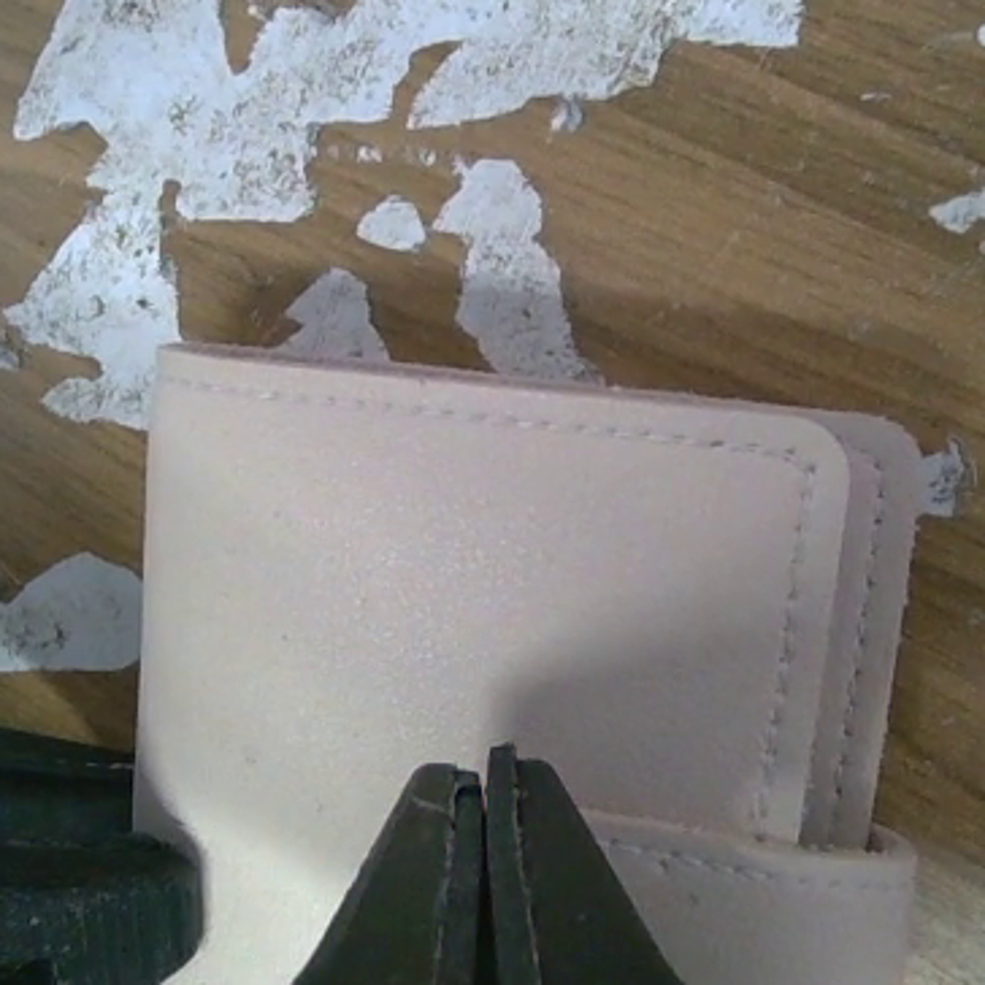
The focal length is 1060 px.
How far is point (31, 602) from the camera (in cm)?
14.0
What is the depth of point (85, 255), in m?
0.132
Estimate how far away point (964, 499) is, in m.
0.101
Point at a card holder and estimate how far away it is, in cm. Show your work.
Pixel: (412, 564)
Endpoints: (138, 724), (882, 739)
Apparent size = sqrt((882 - 138)**2 + (739 - 724)**2) = 744 px
Actual size ~ 7.8 cm
Distance = focal length * actual size / apparent size = 1060 * 7.8 / 744 = 11.1 cm
